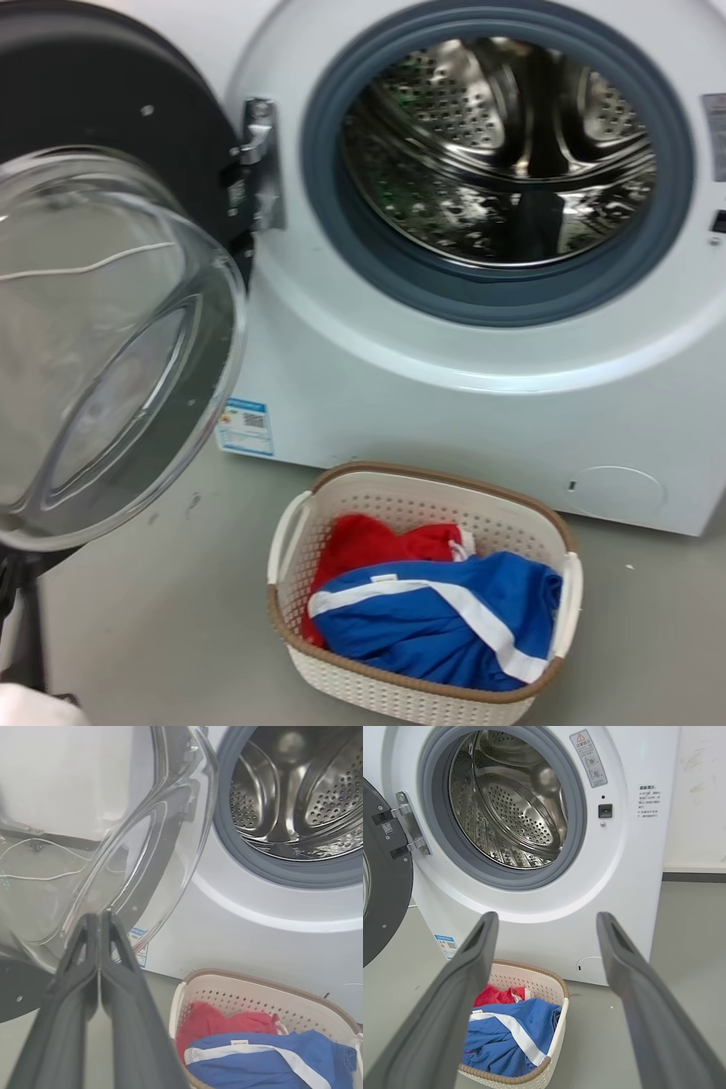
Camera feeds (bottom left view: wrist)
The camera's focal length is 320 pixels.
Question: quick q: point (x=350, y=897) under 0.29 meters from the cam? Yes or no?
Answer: No.

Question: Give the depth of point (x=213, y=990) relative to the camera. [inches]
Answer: Approximately 25.2 inches.

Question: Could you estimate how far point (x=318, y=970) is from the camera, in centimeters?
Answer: Approximately 67.3 centimeters.

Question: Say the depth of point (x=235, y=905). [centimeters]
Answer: Approximately 62.1 centimeters.

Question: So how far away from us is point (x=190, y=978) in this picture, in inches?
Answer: Approximately 23.6 inches.

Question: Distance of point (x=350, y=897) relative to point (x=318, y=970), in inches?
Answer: Approximately 6.4 inches.

